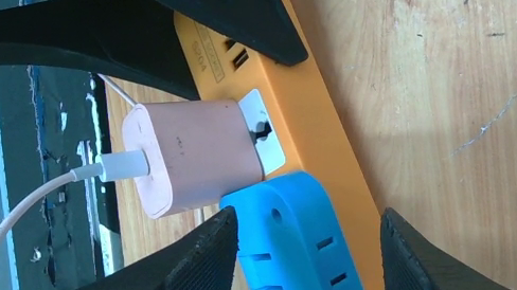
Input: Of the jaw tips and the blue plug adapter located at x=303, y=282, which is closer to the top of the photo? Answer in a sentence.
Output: The jaw tips are nearer the top of the photo than the blue plug adapter located at x=303, y=282.
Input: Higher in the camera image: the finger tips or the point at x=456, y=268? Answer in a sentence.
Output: The finger tips are higher in the camera image.
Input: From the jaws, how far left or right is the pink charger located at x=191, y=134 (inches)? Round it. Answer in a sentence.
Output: I'd say 2 inches left.
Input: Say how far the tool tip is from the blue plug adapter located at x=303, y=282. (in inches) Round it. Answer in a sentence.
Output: Distance is 1 inch.
